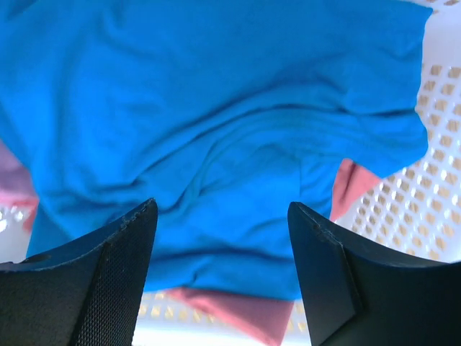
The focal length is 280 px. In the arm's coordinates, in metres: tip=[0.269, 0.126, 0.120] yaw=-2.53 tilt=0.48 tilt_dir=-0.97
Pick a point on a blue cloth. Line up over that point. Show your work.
Blue cloth: pixel (221, 109)
Spot straight below the gripper: (225, 171)
Offset right in the picture ≈ -0.002 m
Offset up in the picture ≈ 0.044 m
Picture right, in the arm's axes = (cos(yaw), sin(yaw)) = (cos(-2.53), sin(-2.53)) = (-0.819, -0.574)
Picture up, in the arm's axes = (-sin(yaw), cos(yaw)) = (0.574, -0.819)
Move = offset right · picture right + offset up · picture up = -0.002 · (-0.819, -0.574) + 0.044 · (0.574, -0.819) = (0.027, -0.035) m
Goal = tip + move = (0.269, 0.126) + (0.027, -0.035) = (0.296, 0.091) m
Length of the move = √(0.027² + (-0.035)²) = 0.044 m
Already lined up (within 0.02 m)? 0.044 ≥ 0.02, so no
